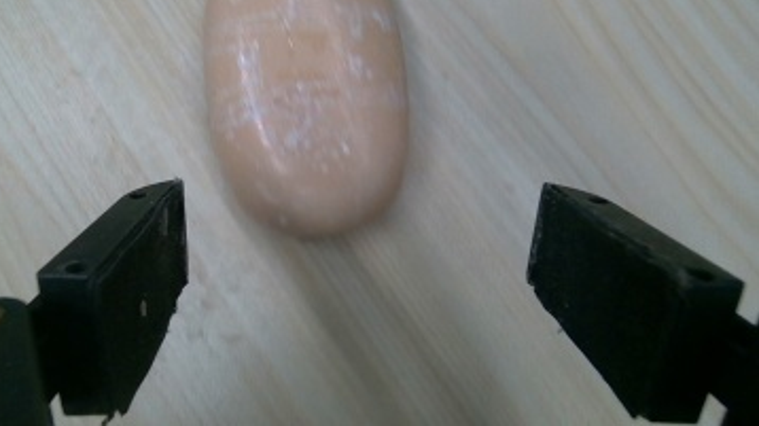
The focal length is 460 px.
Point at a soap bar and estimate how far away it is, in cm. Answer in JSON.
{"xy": [306, 94], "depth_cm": 12.4}
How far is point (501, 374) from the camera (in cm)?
14.4
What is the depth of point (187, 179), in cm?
15.0
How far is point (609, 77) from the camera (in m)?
0.149
